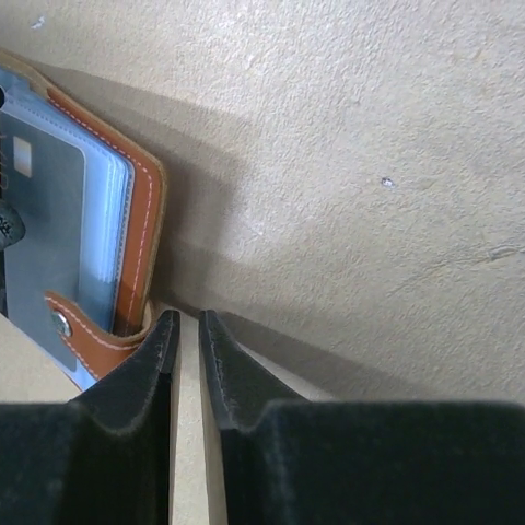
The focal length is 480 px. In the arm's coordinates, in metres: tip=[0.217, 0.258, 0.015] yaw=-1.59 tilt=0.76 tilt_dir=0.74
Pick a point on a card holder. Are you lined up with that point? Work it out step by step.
Card holder: at (98, 347)
Going straight down, the gripper lands at: (200, 310)
Error right in the picture: about -0.016 m
Error up in the picture: about -0.004 m
Picture right, in the arm's axes = (cos(yaw), sin(yaw)) = (cos(-1.59), sin(-1.59)) = (-0.019, -1.000)
Picture up, in the arm's axes = (-sin(yaw), cos(yaw)) = (1.000, -0.019)
Move = error right * picture right + error up * picture up = -0.016 * (-0.019, -1.000) + (-0.004) * (1.000, -0.019) = (-0.004, 0.016) m
New position = tip + move = (0.217, 0.258) + (-0.004, 0.016) = (0.213, 0.274) m
Length of the move = sqrt((-0.004)^2 + 0.016^2) = 0.016 m
Lined up (within 0.02 m)? 0.016 < 0.02, so yes
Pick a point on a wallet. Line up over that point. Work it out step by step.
Wallet: at (67, 170)
Going straight down, the gripper lands at: (200, 310)
Error right in the picture: about -0.032 m
Error up in the picture: about 0.045 m
Picture right, in the arm's axes = (cos(yaw), sin(yaw)) = (cos(-1.59), sin(-1.59)) = (-0.019, -1.000)
Picture up, in the arm's axes = (-sin(yaw), cos(yaw)) = (1.000, -0.019)
Move = error right * picture right + error up * picture up = -0.032 * (-0.019, -1.000) + 0.045 * (1.000, -0.019) = (0.046, 0.031) m
New position = tip + move = (0.217, 0.258) + (0.046, 0.031) = (0.263, 0.289) m
Length of the move = sqrt(0.046^2 + 0.031^2) = 0.055 m
Lined up before moving (within 0.02 m)? 0.055 >= 0.02, so no
